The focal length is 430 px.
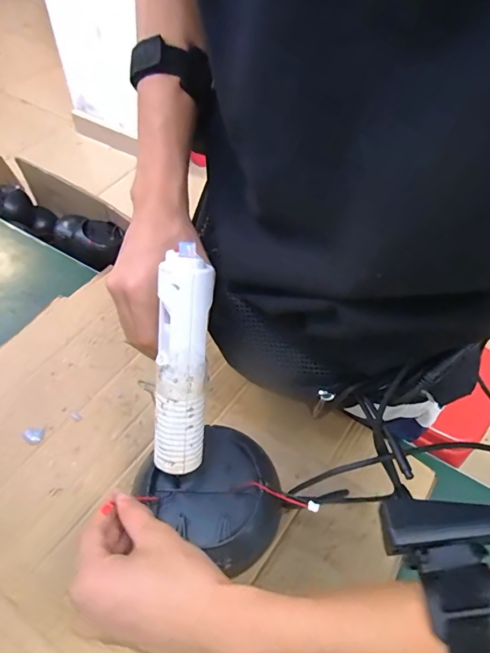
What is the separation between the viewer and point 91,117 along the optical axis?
1.927 meters

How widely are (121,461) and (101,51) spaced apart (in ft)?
5.869

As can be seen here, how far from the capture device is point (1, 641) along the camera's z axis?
349 mm

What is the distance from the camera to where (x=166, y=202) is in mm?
351

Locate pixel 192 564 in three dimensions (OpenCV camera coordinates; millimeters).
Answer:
(-31, 142, 251)

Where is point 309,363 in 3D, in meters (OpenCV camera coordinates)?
(0.053, 0.031, 0.348)

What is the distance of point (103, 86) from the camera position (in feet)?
5.827

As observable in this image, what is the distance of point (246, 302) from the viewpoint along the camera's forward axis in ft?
1.152

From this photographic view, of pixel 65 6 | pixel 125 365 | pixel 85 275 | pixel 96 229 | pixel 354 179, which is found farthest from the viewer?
pixel 65 6

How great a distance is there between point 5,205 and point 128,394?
2.762ft

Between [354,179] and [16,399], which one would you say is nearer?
[354,179]

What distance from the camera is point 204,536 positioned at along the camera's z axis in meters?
0.343

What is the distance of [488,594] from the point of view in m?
0.194

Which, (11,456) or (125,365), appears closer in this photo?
(11,456)

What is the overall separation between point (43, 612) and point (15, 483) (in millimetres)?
129

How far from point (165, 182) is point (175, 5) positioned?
0.130m

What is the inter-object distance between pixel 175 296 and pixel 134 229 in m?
0.095

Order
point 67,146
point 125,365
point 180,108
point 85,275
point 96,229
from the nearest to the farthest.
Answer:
point 180,108, point 125,365, point 85,275, point 96,229, point 67,146

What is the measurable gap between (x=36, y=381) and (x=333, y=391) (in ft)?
1.157

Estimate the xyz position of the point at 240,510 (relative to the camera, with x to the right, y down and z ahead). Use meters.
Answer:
(-0.003, 0.155, 0.353)

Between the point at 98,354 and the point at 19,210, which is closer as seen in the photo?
the point at 98,354

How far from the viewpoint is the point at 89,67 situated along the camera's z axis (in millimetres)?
1743

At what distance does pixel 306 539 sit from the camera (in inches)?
16.24
